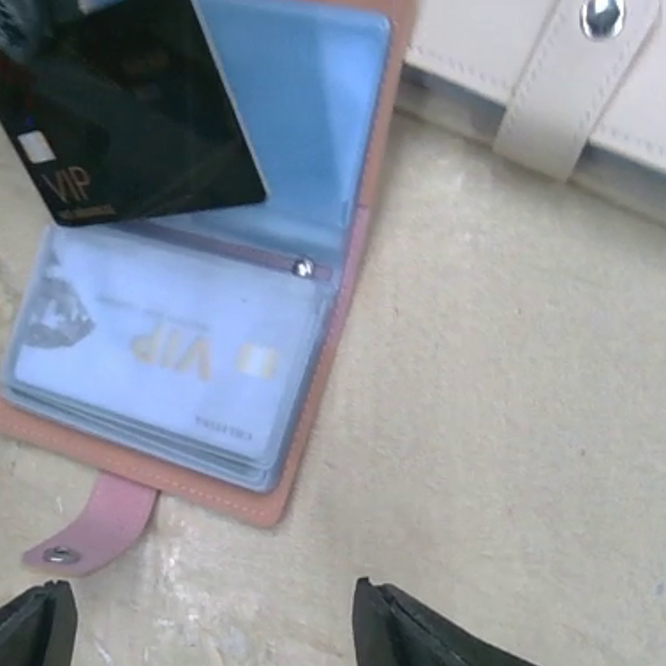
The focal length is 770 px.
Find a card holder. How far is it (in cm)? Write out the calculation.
Pixel: (180, 314)
Edge pixels: (87, 227), (349, 304)
Span in the image = sqrt((349 - 87)^2 + (304 - 227)^2) = 273 px
Actual span ≈ 8.6 cm
Depth = focal length * actual span / span in the image = 770 * 8.6 / 273 = 24.3 cm
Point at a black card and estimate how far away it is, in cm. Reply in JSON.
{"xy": [113, 108], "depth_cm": 19.5}
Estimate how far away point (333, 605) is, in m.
0.233
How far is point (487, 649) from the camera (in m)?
0.102
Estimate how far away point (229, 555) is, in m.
0.242
